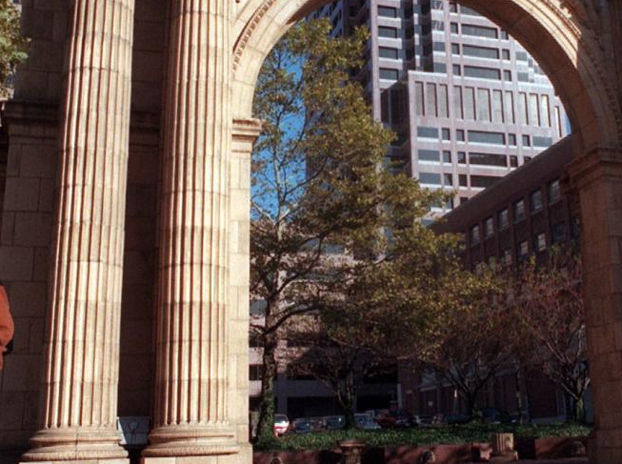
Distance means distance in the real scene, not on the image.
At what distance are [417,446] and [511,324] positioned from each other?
16392 millimetres

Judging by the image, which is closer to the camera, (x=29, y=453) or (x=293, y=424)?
(x=29, y=453)

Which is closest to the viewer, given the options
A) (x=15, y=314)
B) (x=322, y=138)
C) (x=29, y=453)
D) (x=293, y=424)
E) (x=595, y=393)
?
(x=29, y=453)

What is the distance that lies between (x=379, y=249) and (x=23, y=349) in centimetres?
1501

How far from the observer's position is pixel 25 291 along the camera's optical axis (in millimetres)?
15966

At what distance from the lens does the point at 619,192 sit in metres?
19.3

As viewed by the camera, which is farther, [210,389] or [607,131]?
[607,131]

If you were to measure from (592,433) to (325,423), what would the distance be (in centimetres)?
5240

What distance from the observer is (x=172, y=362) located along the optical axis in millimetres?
14241

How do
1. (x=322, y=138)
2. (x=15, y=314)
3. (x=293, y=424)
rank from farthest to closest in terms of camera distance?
1. (x=293, y=424)
2. (x=322, y=138)
3. (x=15, y=314)

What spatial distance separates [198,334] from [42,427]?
2.53 metres

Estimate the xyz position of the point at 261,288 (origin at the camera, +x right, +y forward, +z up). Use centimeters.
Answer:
(-153, 2919, -173)

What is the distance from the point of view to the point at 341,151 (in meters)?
28.3

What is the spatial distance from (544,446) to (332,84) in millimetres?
12671

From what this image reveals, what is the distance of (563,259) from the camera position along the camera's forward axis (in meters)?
45.5

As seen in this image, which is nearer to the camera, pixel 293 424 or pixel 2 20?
pixel 2 20

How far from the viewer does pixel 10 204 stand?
16.3 meters

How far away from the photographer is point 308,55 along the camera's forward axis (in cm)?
2994

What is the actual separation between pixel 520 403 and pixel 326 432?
3814 centimetres

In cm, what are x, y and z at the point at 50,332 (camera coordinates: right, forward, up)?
(-379, 1389, -144)

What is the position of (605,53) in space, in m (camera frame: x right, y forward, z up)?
(6.53, 20.09, 3.95)

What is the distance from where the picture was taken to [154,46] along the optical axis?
1750 cm

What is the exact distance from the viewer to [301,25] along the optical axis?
30139mm
